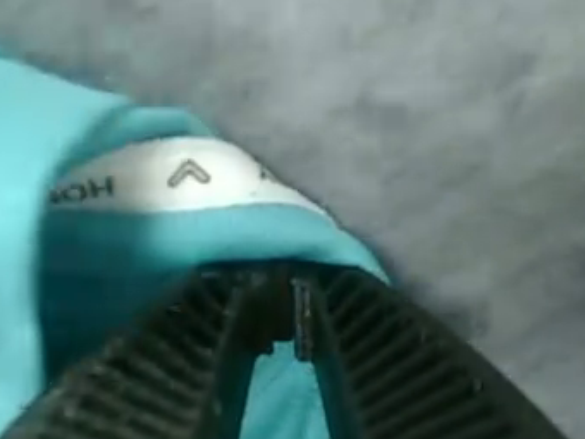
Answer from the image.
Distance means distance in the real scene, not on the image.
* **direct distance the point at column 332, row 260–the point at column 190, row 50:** 37 millimetres
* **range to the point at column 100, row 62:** 109 millimetres
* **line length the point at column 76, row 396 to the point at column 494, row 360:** 64 millimetres
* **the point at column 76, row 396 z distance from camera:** 95 millimetres
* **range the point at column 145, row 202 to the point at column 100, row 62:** 21 millimetres
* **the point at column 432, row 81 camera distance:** 105 millimetres
